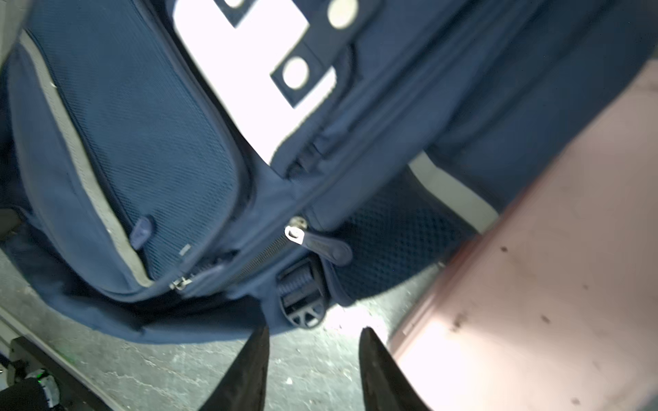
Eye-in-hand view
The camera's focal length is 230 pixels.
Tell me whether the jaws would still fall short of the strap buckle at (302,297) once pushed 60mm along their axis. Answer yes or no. no
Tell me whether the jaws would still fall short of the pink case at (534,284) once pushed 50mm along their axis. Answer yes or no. no
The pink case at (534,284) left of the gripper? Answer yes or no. no
